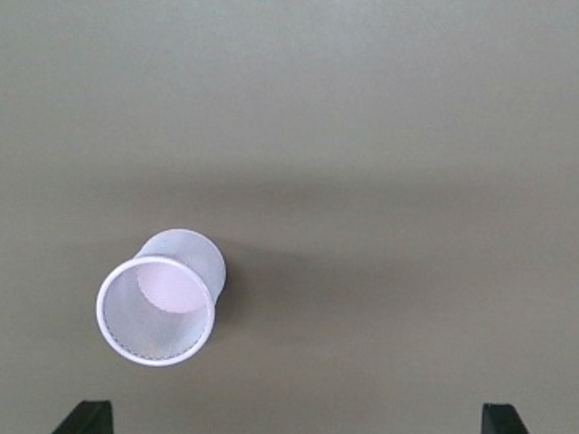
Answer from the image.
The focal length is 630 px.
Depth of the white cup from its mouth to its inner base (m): 0.089
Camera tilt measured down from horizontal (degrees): 75
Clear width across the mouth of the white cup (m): 0.084
